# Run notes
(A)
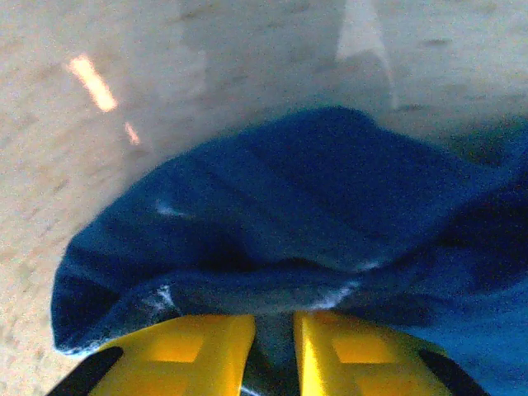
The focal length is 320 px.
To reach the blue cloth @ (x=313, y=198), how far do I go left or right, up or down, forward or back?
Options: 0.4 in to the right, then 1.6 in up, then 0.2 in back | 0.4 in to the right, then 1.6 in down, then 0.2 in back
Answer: 0.4 in to the right, then 1.6 in up, then 0.2 in back
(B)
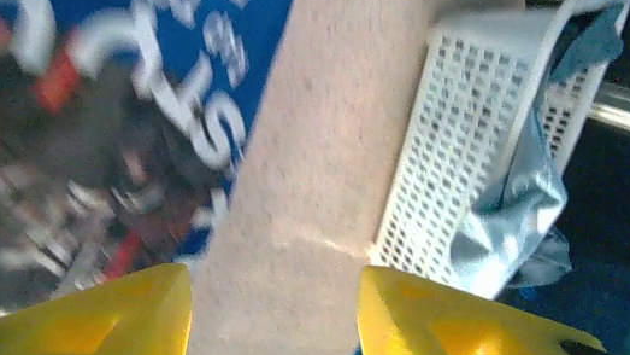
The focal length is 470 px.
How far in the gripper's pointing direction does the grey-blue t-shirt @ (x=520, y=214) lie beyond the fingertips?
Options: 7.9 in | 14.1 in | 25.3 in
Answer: 7.9 in
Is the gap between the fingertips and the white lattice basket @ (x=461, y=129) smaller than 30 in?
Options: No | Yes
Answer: Yes
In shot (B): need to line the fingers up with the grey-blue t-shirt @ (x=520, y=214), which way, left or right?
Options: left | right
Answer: right
